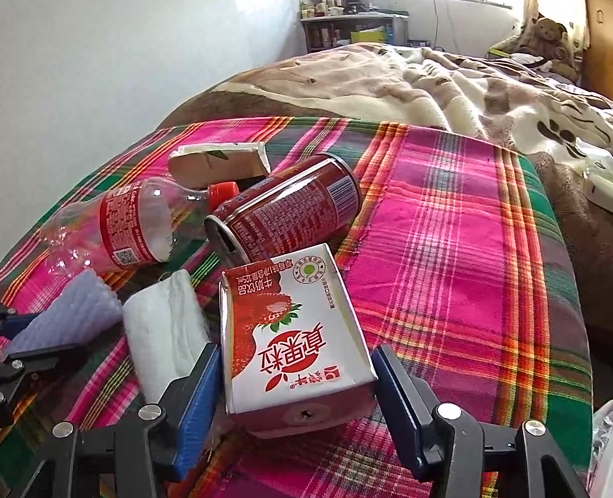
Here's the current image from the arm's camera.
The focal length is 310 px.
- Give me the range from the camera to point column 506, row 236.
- Estimated at 18.3 cm.
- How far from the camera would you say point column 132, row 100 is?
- It's 109.5 cm away.
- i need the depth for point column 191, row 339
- Roughly 13.4 cm from the viewpoint.
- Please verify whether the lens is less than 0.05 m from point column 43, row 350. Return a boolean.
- False
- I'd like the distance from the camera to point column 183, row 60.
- Roughly 124.0 cm.
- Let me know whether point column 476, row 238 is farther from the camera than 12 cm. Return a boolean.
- True
